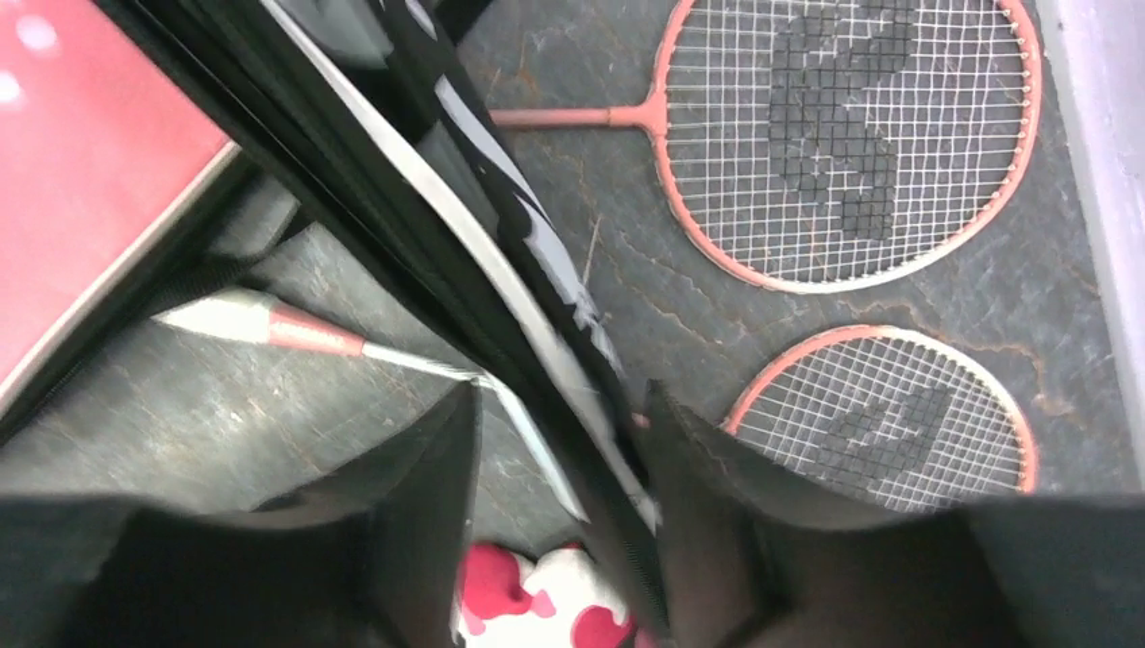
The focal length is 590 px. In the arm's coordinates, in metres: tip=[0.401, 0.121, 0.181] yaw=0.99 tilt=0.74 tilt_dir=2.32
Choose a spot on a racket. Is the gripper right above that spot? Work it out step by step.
Racket: at (872, 411)
Going straight down, the gripper lands at: (498, 305)
Error right in the image ≈ 0.235 m
Error up in the image ≈ -0.073 m
Image right, in the arm's axes = (cos(yaw), sin(yaw)) = (cos(0.99), sin(0.99)) = (0.549, 0.836)
Image up, in the arm's axes = (-sin(yaw), cos(yaw)) = (-0.836, 0.549)
Move = error right * image right + error up * image up = 0.235 * (0.549, 0.836) + (-0.073) * (-0.836, 0.549) = (0.190, 0.156) m
New position = tip + move = (0.401, 0.121) + (0.190, 0.156) = (0.591, 0.277) m
Distance to move = sqrt(0.190^2 + 0.156^2) = 0.246 m
Lined up (within 0.02 m)? 0.246 >= 0.02, so no
